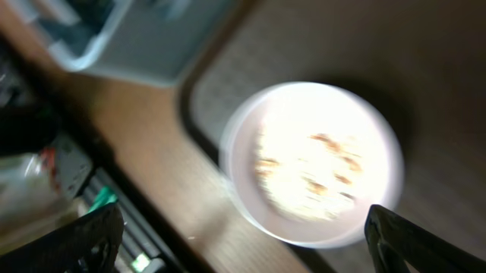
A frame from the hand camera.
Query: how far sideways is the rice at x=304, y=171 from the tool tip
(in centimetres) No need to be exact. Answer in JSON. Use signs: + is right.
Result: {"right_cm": 5}
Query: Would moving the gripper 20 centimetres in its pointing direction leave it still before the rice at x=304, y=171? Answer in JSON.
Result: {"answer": false}
